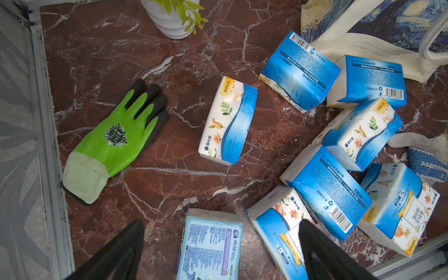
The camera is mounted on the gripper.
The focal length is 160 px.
Not the length, the width: how wide is the tissue pack at pixel (x=299, y=73) in cm?
about 12.8 cm
Give your best guess for how wide the green glove is. (in cm)
about 9.4 cm
